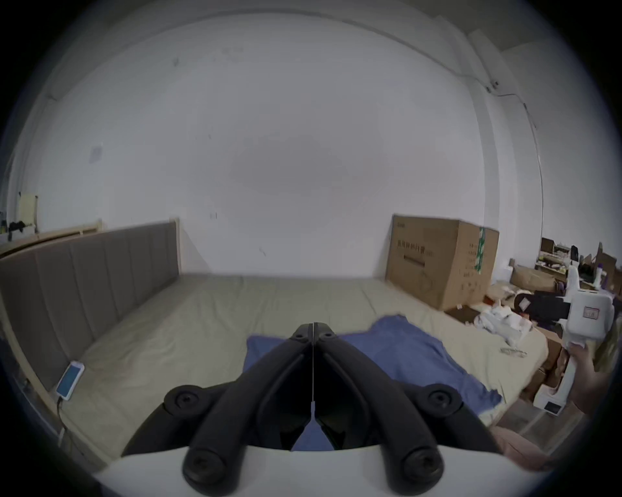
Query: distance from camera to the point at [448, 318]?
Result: about 0.708 m
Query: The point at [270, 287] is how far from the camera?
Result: about 1.001 m
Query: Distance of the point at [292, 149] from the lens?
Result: about 1.080 m
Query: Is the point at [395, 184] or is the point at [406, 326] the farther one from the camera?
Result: the point at [395, 184]
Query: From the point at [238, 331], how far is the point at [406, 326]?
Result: about 0.644 m
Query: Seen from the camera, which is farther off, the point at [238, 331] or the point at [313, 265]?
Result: the point at [313, 265]
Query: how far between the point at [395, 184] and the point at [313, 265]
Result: about 0.870 m
